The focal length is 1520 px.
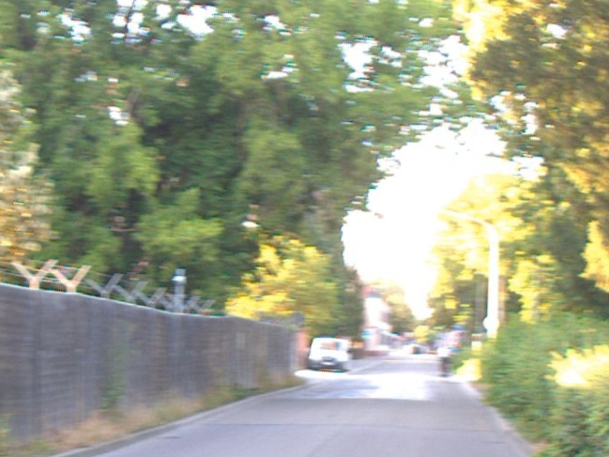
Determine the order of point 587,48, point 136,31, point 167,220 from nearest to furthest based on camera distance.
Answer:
point 587,48, point 167,220, point 136,31

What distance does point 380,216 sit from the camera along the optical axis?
44.5 meters

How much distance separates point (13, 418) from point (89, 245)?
761 inches

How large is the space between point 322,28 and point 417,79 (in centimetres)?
622

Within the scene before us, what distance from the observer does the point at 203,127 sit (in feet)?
141

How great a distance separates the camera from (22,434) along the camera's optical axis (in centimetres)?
2009

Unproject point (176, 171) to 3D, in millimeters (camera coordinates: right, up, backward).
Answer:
(-3578, 1544, -42678)

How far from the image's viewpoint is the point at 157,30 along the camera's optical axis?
40.1m

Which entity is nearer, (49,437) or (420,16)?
(49,437)

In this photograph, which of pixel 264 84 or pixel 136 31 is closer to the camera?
pixel 264 84

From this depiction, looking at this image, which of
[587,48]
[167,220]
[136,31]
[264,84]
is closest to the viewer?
[587,48]

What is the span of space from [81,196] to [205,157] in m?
5.94

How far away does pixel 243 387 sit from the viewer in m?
41.7

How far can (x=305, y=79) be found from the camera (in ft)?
133

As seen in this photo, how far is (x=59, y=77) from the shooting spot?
42.7 meters

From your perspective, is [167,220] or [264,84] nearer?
[167,220]

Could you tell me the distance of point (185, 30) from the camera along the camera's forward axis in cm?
4187

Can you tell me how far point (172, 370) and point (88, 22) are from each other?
12763 millimetres

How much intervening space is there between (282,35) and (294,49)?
3.13m

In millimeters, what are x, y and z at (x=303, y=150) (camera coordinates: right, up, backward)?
(-61, 2023, -41980)

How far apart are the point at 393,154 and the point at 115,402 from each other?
18601mm

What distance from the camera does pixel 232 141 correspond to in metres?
42.4

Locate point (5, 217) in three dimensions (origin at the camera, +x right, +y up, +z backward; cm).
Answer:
(-479, 20, -2403)
